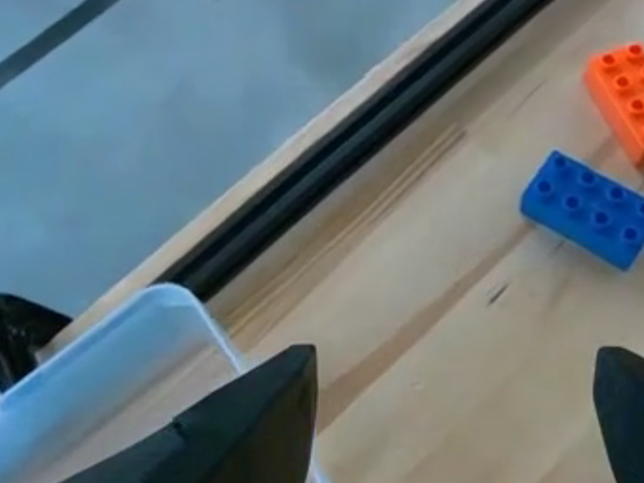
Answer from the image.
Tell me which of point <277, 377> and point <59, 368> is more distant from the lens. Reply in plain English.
Point <59, 368>, I'd say.
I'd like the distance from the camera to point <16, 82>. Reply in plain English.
Roughly 1658 mm from the viewpoint.
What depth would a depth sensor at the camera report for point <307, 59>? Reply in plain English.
I'd say 1475 mm.
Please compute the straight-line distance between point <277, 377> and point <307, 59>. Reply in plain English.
Around 1454 mm, point to point.
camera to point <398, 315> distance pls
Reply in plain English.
Estimated at 313 mm.
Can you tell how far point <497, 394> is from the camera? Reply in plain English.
Depth: 285 mm.
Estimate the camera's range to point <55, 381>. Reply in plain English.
286 mm or so.
